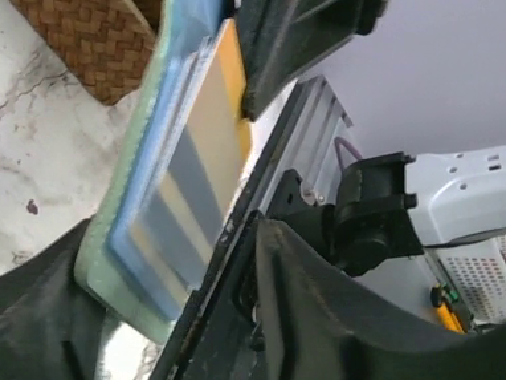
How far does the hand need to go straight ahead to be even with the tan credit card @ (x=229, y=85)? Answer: 43 millimetres
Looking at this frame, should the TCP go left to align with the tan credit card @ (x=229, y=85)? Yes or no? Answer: No
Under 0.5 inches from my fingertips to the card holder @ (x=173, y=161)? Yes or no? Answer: No
